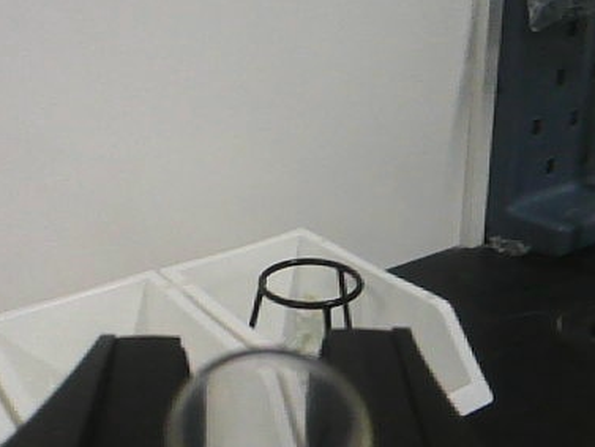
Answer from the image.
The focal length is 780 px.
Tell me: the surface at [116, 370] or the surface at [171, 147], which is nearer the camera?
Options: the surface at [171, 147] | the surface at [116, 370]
the surface at [116, 370]
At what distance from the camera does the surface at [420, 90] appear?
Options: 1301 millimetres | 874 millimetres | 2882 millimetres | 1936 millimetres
874 millimetres
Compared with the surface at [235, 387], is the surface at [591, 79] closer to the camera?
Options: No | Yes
No
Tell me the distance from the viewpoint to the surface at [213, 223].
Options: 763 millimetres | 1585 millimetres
763 millimetres
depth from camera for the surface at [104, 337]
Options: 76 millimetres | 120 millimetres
120 millimetres
